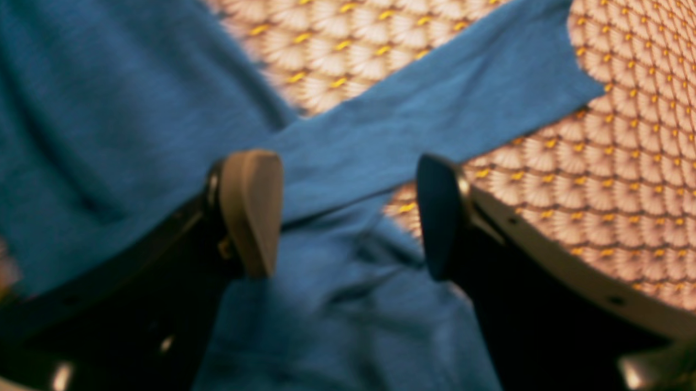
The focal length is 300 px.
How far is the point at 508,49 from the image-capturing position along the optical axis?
22.3cm

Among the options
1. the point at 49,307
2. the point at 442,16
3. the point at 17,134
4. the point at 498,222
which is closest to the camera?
the point at 49,307

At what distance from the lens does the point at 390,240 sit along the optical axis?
0.606 ft

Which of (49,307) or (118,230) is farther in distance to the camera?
(118,230)

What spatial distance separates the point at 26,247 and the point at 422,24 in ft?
0.86

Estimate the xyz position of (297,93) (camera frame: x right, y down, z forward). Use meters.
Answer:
(-0.031, -0.062, 0.185)

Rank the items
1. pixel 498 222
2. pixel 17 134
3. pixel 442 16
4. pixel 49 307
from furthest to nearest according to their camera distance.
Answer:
pixel 442 16, pixel 17 134, pixel 498 222, pixel 49 307

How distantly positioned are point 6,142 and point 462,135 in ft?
0.84

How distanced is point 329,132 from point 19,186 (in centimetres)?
15.8

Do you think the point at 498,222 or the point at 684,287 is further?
the point at 684,287

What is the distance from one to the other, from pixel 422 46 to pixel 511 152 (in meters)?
0.10

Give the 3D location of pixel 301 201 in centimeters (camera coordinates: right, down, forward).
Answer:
(-2.7, 0.3, 17.7)

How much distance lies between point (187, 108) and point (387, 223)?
132 mm

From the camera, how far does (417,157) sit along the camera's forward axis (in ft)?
0.65

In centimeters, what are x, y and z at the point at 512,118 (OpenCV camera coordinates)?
(12.0, -5.6, 21.9)

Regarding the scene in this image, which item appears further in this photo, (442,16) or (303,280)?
(442,16)

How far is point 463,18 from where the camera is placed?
0.22 m

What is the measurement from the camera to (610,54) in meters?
0.24

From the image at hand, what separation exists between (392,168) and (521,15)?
0.529ft

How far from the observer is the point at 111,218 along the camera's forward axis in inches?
6.02

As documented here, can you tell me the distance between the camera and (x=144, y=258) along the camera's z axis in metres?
0.06

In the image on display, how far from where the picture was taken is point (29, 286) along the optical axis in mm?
141

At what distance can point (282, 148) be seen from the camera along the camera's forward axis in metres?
0.18
